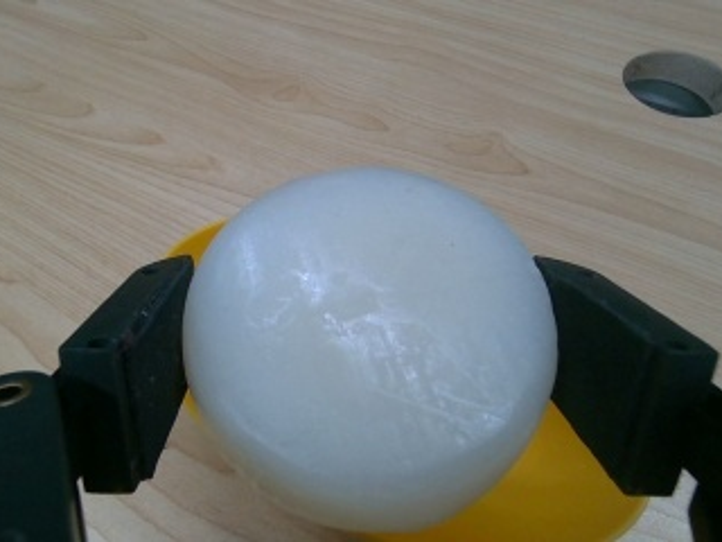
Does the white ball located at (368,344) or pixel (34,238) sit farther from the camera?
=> pixel (34,238)
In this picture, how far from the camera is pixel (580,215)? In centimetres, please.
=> 21.2 centimetres
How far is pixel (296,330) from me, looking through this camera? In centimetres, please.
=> 7.3 centimetres
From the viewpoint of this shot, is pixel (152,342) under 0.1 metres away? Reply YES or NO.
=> YES
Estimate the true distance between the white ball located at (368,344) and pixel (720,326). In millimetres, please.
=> 170 millimetres
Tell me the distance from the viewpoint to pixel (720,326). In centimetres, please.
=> 18.6 centimetres
